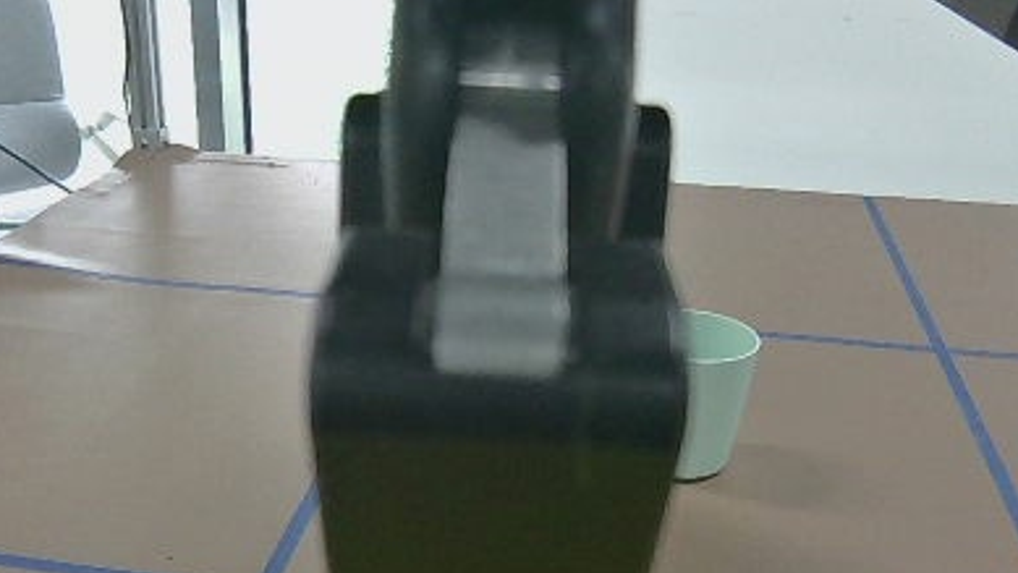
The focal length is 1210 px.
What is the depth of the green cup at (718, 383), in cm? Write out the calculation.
Actual size ~ 9.8 cm
Edges: (715, 476), (721, 316)
Size in the image = sqrt((721 - 715)**2 + (476 - 316)**2) = 160 px
Depth = focal length * actual size / size in the image = 1210 * 9.8 / 160 = 74.1 cm
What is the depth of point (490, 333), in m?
0.098
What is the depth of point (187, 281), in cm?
101.5
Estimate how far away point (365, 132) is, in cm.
14.3
